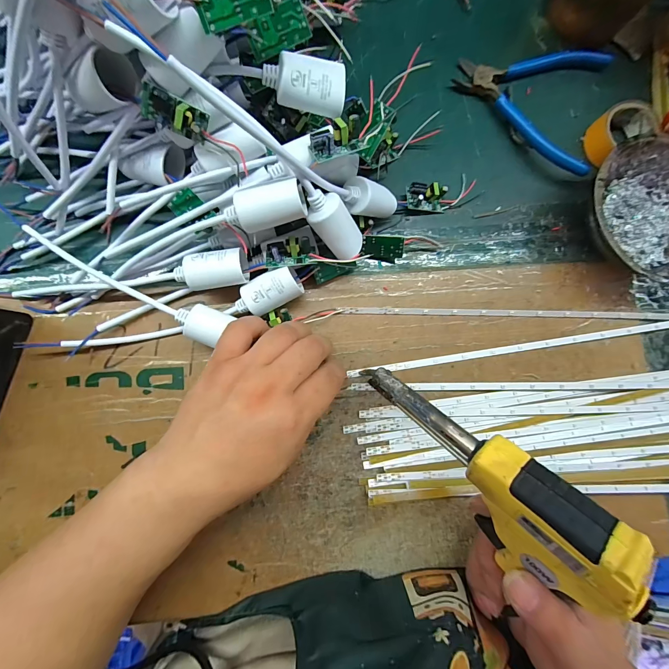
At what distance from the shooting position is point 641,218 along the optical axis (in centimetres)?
29.3

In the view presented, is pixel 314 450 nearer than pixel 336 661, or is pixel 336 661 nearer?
pixel 336 661

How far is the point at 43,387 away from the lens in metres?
0.26

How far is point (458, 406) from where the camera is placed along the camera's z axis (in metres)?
0.28

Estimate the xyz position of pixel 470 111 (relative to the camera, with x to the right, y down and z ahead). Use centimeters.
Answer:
(12.8, -21.0, 30.8)

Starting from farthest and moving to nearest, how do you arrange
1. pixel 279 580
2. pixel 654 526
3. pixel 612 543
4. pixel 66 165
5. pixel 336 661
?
pixel 654 526
pixel 279 580
pixel 66 165
pixel 336 661
pixel 612 543

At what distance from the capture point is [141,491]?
0.19m

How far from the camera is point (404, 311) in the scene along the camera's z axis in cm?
28.0

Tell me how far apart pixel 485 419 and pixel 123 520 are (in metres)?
0.27

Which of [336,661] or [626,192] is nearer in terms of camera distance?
[336,661]

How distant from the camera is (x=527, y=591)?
18.1cm

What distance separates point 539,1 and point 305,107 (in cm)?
30.1

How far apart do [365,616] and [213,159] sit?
0.32 m

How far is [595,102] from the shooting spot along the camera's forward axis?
319mm

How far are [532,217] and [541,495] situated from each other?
246 millimetres

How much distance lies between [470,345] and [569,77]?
0.29 meters

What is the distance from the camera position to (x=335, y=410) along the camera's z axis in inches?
10.74

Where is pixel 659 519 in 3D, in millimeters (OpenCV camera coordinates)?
(285, 162, 287)

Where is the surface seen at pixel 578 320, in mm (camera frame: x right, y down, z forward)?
(218, -13, 292)

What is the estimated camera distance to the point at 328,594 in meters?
0.23

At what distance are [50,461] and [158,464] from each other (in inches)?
5.35

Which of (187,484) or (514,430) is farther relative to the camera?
(514,430)

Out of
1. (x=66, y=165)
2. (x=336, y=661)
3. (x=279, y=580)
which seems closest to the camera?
(x=336, y=661)
